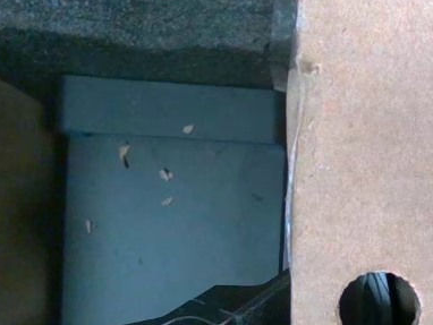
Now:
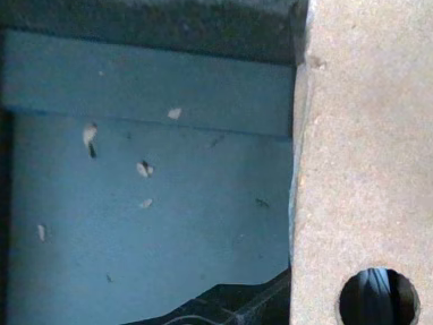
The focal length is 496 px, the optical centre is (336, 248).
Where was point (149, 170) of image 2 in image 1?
[169, 175]
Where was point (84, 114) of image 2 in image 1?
[120, 134]
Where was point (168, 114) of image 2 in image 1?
[183, 130]
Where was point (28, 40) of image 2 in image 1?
[81, 81]
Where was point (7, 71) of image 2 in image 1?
[64, 105]
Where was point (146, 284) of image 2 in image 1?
[169, 265]
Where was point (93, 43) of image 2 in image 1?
[127, 81]
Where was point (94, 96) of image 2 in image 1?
[128, 120]
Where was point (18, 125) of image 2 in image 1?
[71, 145]
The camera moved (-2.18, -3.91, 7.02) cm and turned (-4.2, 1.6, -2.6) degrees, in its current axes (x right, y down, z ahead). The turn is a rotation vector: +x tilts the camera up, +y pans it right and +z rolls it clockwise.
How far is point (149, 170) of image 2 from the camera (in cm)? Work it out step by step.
In image 1: (169, 175)
Lens distortion: small
Corrected for the turn = (169, 175) rotated by (4.2, -1.6, 2.6) degrees = (155, 128)
Parallax in y = 128 − 170 = -42 px
Pixels from centre = 128 − 248 = -120 px
Depth = (focal length × move down − pixels from centre × move ahead) ÷ parallax = (496 × (-3.91) − (-120) × 7.02) ÷ (-42) = (-1939.36 − (-842.4)) ÷ (-42) = -1096.96 ÷ (-42) = 26.1 cm
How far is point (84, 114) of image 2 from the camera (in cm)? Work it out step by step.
In image 1: (120, 134)
Lens distortion: small
Corrected for the turn = (120, 134) rotated by (4.2, -1.6, 2.6) degrees = (105, 83)
Parallax in y = 83 − 114 = -31 px
Pixels from centre = 83 − 248 = -165 px
Depth = (focal length × move down − pixels from centre × move ahead) ÷ parallax = (496 × (-3.91) − (-165) × 7.02) ÷ (-31) = (-1939.36 − (-1158.3)) ÷ (-31) = -781.06 ÷ (-31) = 25.2 cm
